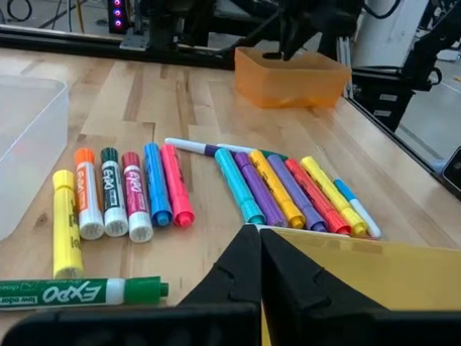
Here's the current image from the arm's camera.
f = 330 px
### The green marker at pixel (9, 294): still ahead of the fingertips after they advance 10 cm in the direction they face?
no

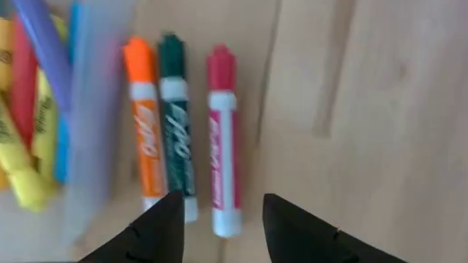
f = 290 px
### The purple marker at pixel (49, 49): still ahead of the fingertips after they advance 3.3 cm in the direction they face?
yes

